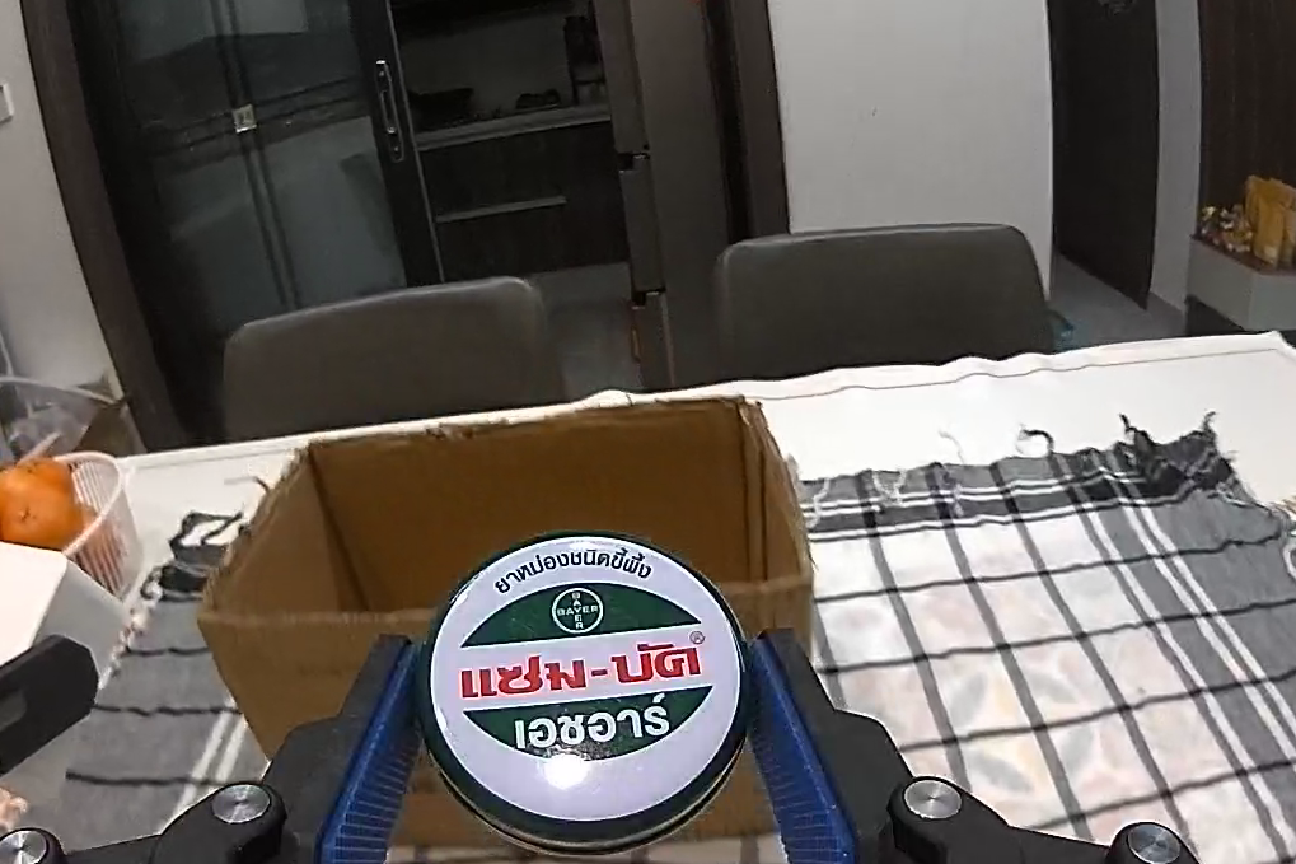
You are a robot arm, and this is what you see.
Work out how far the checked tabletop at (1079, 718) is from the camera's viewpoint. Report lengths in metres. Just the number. 0.33
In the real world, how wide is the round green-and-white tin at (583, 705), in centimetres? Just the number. 5
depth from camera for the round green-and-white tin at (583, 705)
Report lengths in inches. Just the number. 4
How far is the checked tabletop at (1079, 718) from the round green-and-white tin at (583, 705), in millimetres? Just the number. 357
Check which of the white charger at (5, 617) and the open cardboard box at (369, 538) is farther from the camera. open cardboard box
